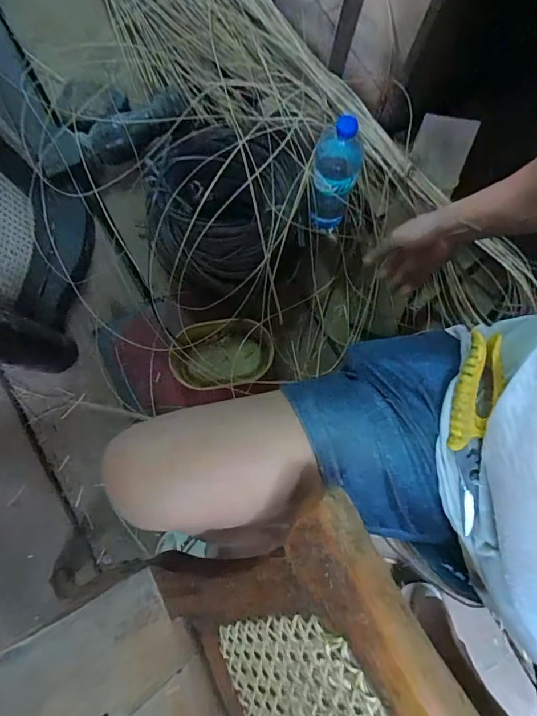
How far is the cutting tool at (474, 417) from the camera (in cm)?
36.4
